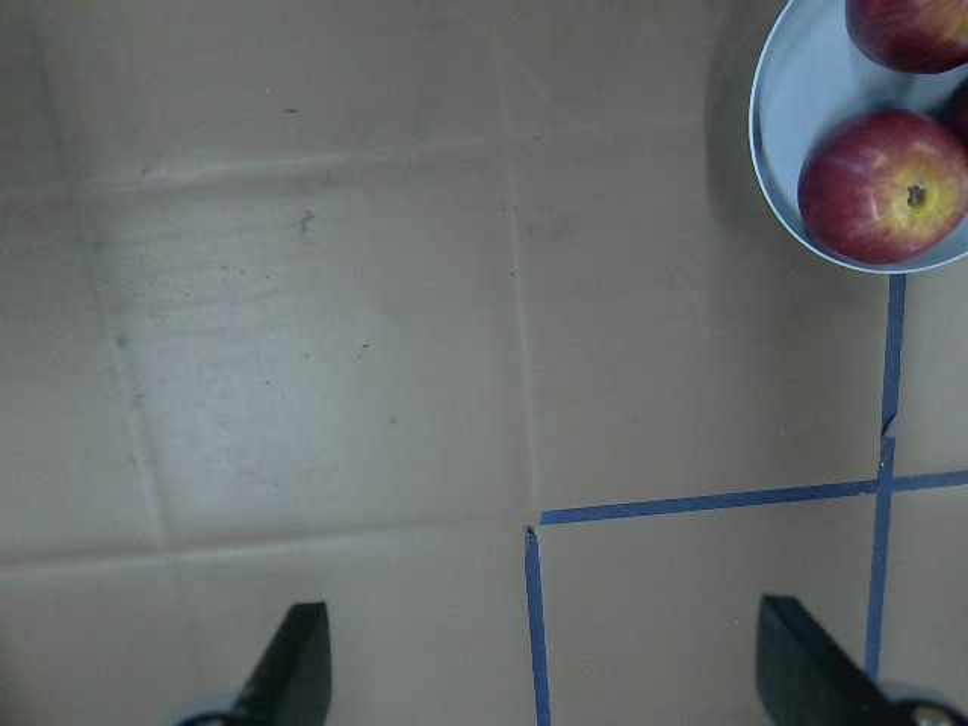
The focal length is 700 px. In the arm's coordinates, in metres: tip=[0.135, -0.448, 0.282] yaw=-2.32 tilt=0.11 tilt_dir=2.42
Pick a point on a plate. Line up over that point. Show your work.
Plate: pixel (814, 82)
Where the gripper would land: (506, 363)
Offset right in the picture ≈ 0.174 m
Offset up in the picture ≈ 0.162 m
Picture right, in the arm's axes = (cos(yaw), sin(yaw)) = (cos(-2.32), sin(-2.32)) = (-0.681, -0.732)
Picture up, in the arm's axes = (-sin(yaw), cos(yaw)) = (0.732, -0.681)
Move = offset right · picture right + offset up · picture up = 0.174 · (-0.681, -0.732) + 0.162 · (0.732, -0.681) = (0.000, -0.238) m
New position = tip + move = (0.135, -0.448) + (0.000, -0.238) = (0.135, -0.686) m
Distance to move = √(0.000² + (-0.238)²) = 0.238 m
Lined up before moving (within 0.02 m)? 0.238 ≥ 0.02, so no
